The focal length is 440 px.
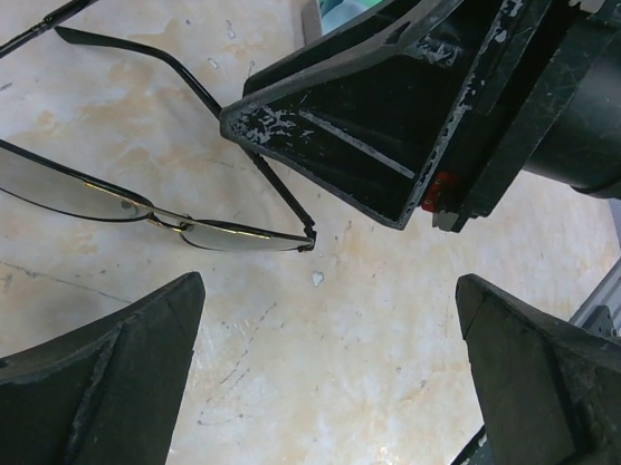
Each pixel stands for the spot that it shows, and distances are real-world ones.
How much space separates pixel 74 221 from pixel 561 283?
485 mm

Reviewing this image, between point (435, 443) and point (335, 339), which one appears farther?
point (435, 443)

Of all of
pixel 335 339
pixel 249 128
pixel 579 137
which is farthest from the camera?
pixel 335 339

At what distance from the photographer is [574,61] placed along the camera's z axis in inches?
4.08

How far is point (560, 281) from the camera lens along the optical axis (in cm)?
47.7

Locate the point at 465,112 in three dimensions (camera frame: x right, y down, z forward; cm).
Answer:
(4.4, -3.5, 12.3)

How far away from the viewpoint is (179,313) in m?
0.13

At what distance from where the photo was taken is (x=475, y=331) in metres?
0.13

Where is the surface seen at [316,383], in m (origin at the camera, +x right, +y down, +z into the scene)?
(0.004, 0.083, 0.240)

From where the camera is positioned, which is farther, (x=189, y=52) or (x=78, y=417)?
(x=189, y=52)

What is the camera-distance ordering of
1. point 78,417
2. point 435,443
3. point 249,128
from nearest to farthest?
point 78,417
point 249,128
point 435,443

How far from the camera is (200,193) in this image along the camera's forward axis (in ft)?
0.70

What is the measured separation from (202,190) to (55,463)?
0.500 ft

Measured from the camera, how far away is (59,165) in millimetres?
171

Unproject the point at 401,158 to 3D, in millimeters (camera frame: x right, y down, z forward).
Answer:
(31, -25, 147)

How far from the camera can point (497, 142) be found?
0.12 metres

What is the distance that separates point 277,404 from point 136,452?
128 millimetres

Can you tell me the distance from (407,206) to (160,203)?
0.11 m

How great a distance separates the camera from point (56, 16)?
180 millimetres

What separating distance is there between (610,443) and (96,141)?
195 millimetres

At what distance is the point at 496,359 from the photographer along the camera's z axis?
112 millimetres

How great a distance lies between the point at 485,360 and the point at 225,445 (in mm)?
136

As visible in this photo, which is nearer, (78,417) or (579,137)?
(78,417)
